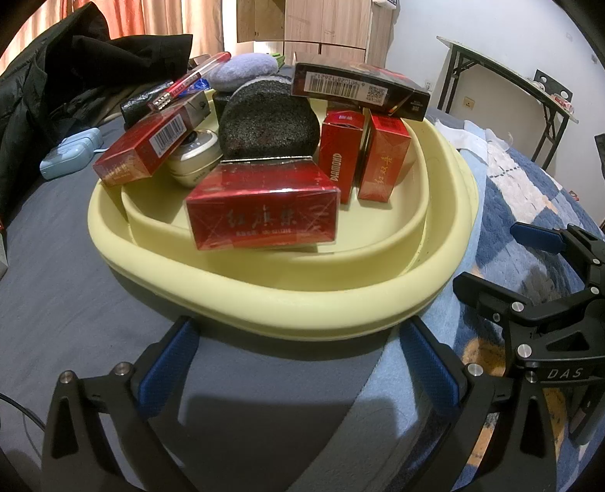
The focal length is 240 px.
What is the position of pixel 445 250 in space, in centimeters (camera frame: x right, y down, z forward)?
(6.7, 0.2, 9.7)

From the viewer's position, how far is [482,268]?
0.426ft

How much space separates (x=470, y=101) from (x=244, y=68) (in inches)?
80.68

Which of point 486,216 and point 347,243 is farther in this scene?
point 486,216

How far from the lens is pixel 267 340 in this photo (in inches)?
4.11

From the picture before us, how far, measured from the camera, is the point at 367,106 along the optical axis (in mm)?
125

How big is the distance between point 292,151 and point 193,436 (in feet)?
0.530

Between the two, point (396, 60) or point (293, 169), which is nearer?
point (293, 169)

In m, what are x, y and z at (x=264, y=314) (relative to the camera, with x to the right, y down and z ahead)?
(-0.012, 0.022, 0.074)

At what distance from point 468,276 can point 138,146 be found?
19.5cm

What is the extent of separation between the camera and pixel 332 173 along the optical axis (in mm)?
138

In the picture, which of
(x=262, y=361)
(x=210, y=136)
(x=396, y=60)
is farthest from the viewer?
(x=396, y=60)

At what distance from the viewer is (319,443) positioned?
7.6 centimetres

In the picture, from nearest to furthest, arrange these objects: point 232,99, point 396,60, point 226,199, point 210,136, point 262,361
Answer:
point 226,199, point 262,361, point 232,99, point 210,136, point 396,60

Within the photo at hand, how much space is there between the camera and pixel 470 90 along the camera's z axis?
47.84 inches

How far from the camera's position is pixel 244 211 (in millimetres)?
80

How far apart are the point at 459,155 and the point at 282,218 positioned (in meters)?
0.169

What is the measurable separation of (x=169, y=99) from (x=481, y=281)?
23.6 cm

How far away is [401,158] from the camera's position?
12.7 cm

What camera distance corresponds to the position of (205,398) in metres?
0.085

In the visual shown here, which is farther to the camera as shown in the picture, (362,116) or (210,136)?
(210,136)

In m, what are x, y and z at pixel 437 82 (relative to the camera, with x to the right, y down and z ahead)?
(1.077, -1.302, 1.349)

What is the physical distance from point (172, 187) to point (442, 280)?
18.0 centimetres
